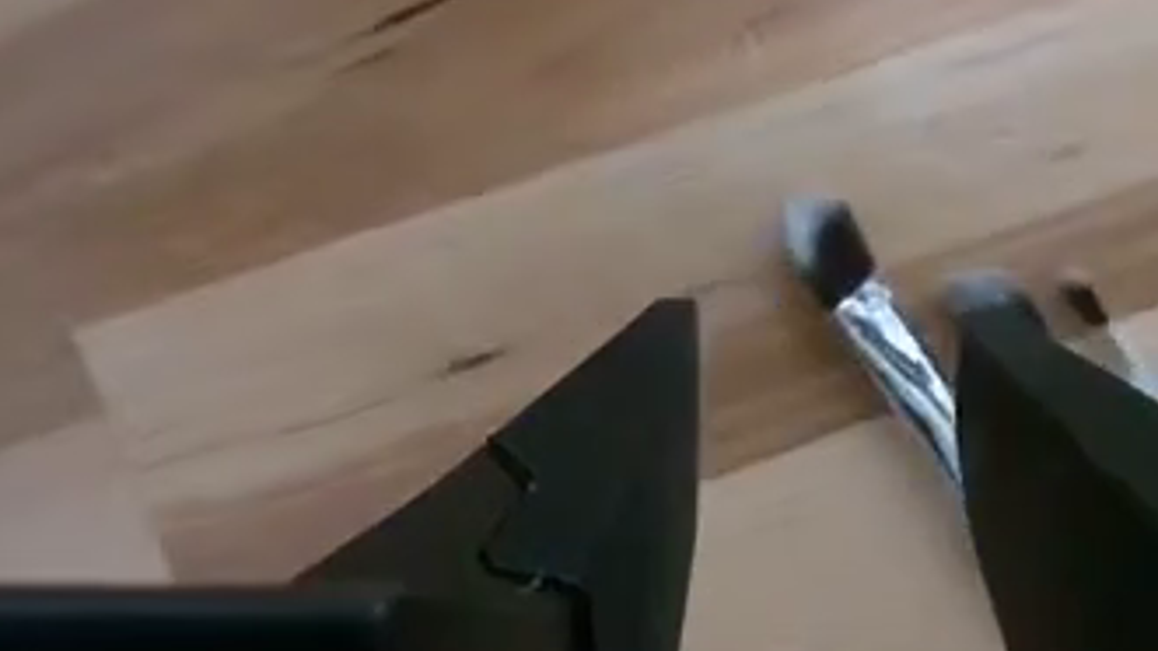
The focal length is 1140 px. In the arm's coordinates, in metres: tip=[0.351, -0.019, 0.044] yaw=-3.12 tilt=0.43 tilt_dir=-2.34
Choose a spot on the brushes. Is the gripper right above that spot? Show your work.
Brushes: at (869, 330)
Going straight down, the gripper lands at: (712, 305)
Error right in the picture ≈ 0.020 m
Error up in the picture ≈ -0.004 m
Picture right, in the arm's axes = (cos(yaw), sin(yaw)) = (cos(-3.12), sin(-3.12)) = (-1.000, -0.022)
Picture up, in the arm's axes = (-sin(yaw), cos(yaw)) = (0.022, -1.000)
Move = error right × picture right + error up × picture up = 0.020 × (-1.000, -0.022) + (-0.004) × (0.022, -1.000) = (-0.020, 0.004) m
Goal = tip + move = (0.351, -0.019) + (-0.020, 0.004) = (0.331, -0.015) m
Length of the move = √((-0.020)² + 0.004²) = 0.02040 m
Lined up (within 0.02 m)? 0.02040 ≥ 0.02, so no
